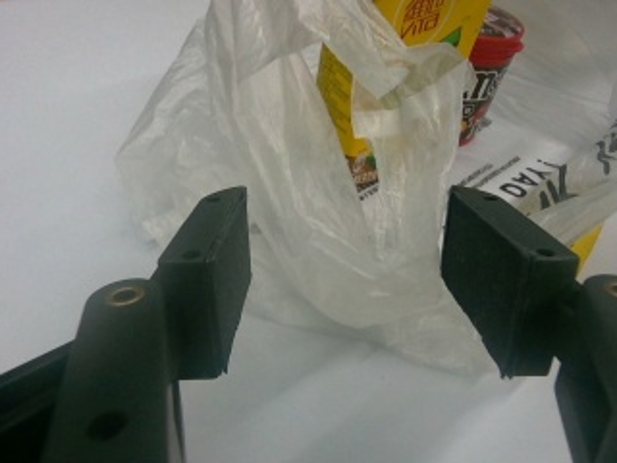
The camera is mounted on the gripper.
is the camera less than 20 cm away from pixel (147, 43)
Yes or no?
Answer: no
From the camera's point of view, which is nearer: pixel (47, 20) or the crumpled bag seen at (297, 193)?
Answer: the crumpled bag seen at (297, 193)
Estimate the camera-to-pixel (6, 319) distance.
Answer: 16.2 cm
